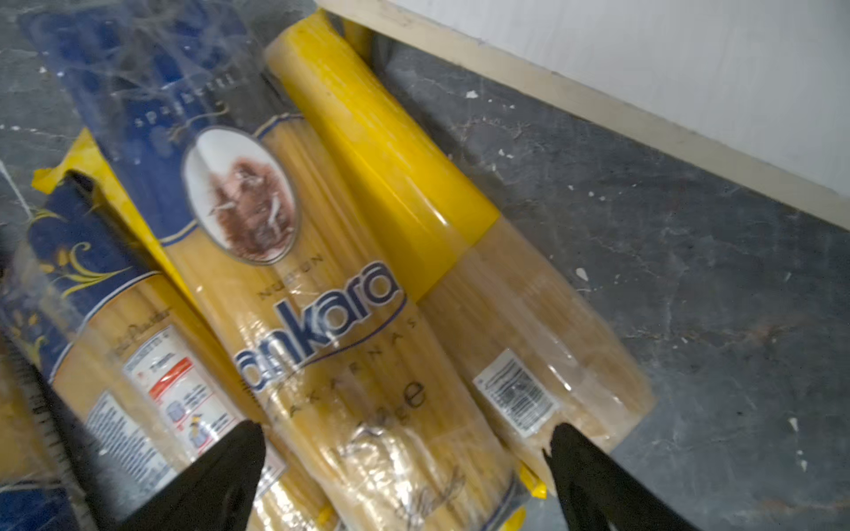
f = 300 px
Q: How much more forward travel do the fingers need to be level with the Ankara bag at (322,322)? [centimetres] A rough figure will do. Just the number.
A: 4
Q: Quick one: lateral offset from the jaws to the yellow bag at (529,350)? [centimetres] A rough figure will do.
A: 6 to the right
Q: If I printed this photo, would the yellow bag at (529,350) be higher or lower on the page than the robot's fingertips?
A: higher
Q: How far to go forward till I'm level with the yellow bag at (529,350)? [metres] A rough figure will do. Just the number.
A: 0.05
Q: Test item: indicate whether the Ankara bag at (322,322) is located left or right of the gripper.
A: left
